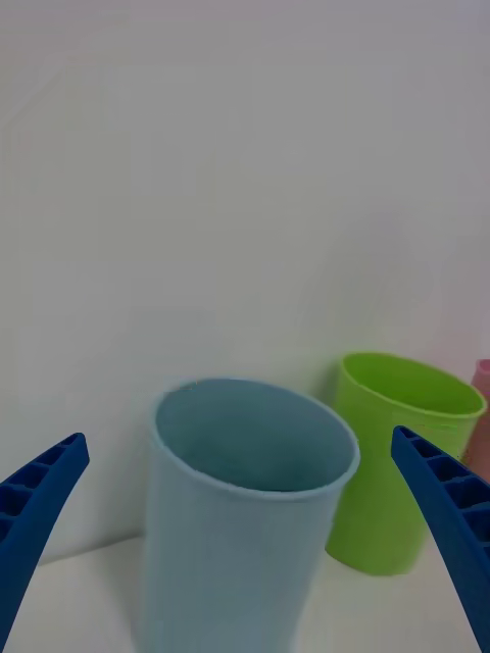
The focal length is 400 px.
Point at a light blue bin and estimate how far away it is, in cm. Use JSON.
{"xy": [242, 504], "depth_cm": 25.6}
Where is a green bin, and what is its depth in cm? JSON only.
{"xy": [378, 522], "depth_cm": 45.8}
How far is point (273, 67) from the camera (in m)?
0.373
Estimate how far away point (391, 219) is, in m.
0.493
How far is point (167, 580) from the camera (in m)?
0.305
